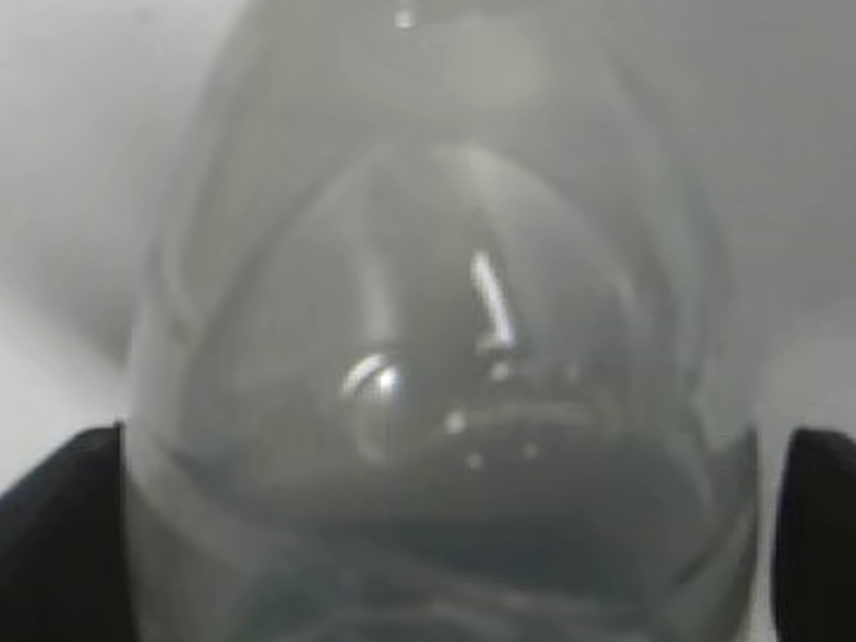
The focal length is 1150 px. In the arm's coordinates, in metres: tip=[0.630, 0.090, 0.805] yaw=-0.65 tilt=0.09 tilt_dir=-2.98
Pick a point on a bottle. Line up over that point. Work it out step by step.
Bottle: pixel (433, 389)
Going straight down, the gripper lands at: (459, 451)
Gap right in the picture ≈ -0.004 m
Gap up in the picture ≈ 0.005 m
Picture right, in the arm's axes = (cos(yaw), sin(yaw)) = (cos(-0.65), sin(-0.65)) = (0.796, -0.605)
Picture up, in the arm's axes = (-sin(yaw), cos(yaw)) = (0.605, 0.796)
Move = gap right × picture right + gap up × picture up = -0.004 × (0.796, -0.605) + 0.005 × (0.605, 0.796) = (0.000, 0.006) m
Target = tip + move = (0.630, 0.090) + (0.000, 0.006) = (0.630, 0.096) m
Distance to move = √(0.000² + 0.006²) = 0.006 m
Lined up before moving (within 0.02 m)? 0.006 < 0.02, so yes
